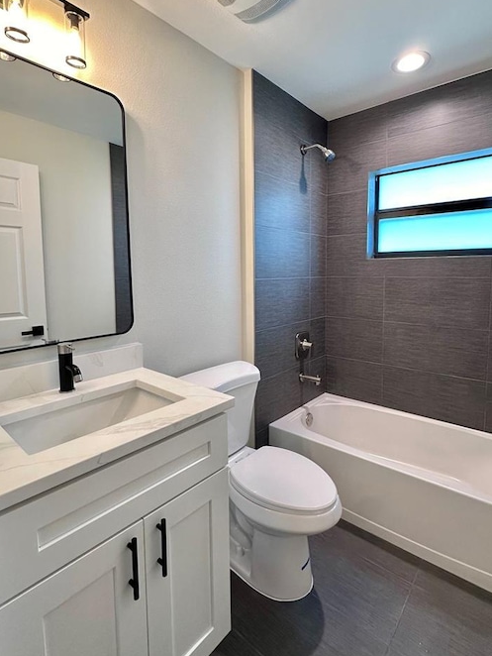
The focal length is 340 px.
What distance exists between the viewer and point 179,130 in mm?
1514

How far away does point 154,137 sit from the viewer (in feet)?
4.68

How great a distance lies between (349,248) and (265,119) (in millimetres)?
1031

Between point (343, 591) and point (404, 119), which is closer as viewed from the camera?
point (343, 591)

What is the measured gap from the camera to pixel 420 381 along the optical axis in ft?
7.26

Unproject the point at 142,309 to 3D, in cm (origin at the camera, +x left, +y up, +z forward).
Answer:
(45, 9, 149)

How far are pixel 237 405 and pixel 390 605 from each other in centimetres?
103

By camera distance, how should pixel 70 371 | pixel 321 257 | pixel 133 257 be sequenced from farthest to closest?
1. pixel 321 257
2. pixel 133 257
3. pixel 70 371

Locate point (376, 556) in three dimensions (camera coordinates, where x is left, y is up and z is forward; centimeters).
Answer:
(-64, -110, 175)

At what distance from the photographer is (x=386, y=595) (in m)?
1.55

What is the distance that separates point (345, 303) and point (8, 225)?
6.68ft

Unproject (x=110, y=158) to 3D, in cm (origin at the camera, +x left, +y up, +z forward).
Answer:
(53, 68, 130)

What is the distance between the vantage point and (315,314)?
8.10ft

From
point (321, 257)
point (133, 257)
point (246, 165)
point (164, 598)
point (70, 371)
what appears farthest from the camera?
point (321, 257)

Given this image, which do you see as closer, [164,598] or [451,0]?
[164,598]

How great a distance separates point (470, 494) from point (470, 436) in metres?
0.61

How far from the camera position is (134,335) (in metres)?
1.48

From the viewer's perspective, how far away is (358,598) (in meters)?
1.55

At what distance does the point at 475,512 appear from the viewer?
1.52 m

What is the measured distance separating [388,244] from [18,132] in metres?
2.13

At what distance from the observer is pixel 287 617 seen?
1.47 metres

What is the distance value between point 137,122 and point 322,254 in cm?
153
